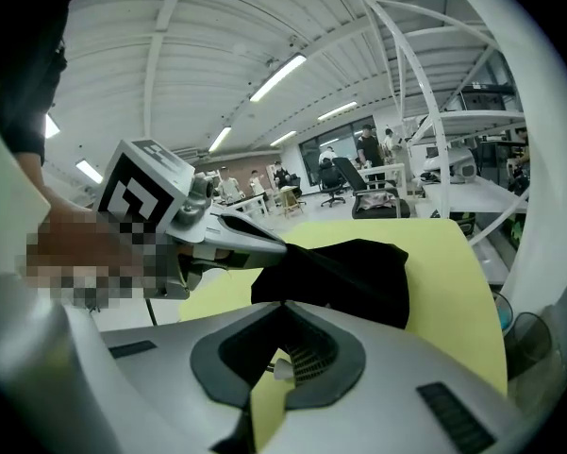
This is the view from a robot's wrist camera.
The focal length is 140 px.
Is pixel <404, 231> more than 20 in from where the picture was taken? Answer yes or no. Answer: No.
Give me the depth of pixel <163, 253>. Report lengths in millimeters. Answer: 94 mm.
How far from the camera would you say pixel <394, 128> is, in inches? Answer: 128.3 in.
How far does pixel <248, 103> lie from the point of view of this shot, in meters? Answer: 2.451 m.
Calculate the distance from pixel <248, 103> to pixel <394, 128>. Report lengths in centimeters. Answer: 425.5 cm.
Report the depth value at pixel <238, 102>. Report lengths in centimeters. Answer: 243.9 cm.
